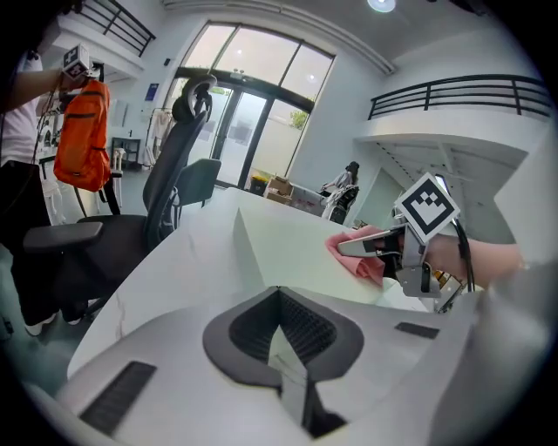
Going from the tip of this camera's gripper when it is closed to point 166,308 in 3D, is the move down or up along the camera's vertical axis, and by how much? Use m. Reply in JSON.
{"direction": "down", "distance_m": 0.038}

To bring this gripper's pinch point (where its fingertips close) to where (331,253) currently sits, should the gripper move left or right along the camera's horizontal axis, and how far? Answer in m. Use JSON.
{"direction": "right", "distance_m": 0.096}

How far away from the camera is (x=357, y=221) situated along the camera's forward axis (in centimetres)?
386.1

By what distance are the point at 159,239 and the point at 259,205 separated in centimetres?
40.3

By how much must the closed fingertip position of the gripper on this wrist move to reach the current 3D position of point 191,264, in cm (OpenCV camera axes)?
(-13.2, 0.6, 5.6)

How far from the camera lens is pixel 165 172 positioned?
11.23 inches

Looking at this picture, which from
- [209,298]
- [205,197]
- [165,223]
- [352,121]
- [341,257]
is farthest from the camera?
[352,121]

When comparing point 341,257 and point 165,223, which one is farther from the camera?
point 165,223

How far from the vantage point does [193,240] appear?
20.9 centimetres

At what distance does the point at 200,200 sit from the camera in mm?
1084

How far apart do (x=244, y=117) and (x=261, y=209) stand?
3.212 m

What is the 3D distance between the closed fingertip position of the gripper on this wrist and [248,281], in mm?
93

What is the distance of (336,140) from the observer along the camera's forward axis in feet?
8.884

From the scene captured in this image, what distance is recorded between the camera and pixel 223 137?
2603 mm

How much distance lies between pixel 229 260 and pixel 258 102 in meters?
3.607

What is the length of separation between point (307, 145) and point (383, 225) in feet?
13.132

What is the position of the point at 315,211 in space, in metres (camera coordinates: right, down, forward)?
(0.846, -0.267, 2.896)

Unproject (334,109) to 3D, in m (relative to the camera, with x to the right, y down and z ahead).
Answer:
(1.331, -2.675, 2.381)

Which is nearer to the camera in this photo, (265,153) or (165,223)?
(165,223)

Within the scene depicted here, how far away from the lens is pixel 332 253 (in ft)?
0.779

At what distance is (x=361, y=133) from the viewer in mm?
2447

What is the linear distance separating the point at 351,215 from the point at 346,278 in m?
4.111

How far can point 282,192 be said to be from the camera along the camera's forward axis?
266.5 centimetres

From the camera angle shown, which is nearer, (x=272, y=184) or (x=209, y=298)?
(x=209, y=298)

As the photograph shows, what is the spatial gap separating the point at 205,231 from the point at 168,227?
373mm

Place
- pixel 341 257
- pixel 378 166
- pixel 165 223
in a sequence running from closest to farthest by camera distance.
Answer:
1. pixel 341 257
2. pixel 165 223
3. pixel 378 166

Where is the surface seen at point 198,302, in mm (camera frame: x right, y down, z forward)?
(-91, 92, 125)
